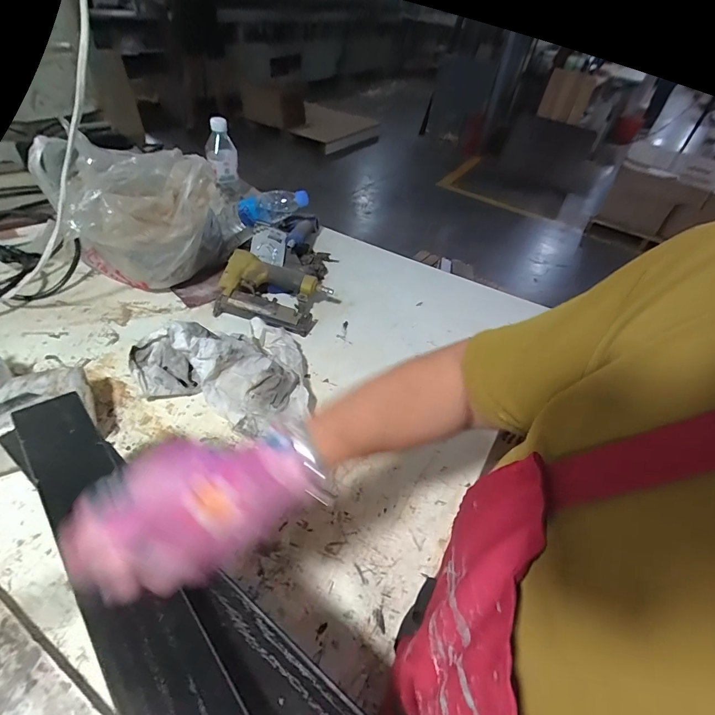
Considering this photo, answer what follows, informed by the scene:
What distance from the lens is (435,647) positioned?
0.694ft

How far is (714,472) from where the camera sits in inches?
6.03

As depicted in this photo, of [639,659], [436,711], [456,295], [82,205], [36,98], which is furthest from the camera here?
[36,98]

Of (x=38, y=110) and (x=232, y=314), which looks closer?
(x=232, y=314)

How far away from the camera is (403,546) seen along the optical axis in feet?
1.495

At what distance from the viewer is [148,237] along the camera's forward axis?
2.190 ft

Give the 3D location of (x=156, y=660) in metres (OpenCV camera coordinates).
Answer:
(-0.114, 0.171, 0.222)

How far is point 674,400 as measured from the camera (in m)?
0.175

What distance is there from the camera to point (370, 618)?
40.1 cm

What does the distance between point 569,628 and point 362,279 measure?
29.87 inches

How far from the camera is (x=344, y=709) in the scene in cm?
23.2

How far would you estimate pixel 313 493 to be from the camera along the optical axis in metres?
0.270

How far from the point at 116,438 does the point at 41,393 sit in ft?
0.335

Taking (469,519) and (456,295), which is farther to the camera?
(456,295)

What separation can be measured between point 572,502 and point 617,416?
0.159 ft

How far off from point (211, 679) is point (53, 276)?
849 millimetres

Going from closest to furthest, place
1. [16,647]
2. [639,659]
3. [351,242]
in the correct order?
[639,659], [16,647], [351,242]

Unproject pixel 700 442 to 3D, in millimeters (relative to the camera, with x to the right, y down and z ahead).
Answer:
(141, 35, 161)

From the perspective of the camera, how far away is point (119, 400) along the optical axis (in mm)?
573

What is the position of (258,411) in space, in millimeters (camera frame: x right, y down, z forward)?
(-140, 76, 554)

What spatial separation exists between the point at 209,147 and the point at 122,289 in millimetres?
404

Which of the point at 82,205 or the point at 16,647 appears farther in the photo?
the point at 82,205

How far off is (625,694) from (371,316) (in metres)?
0.660
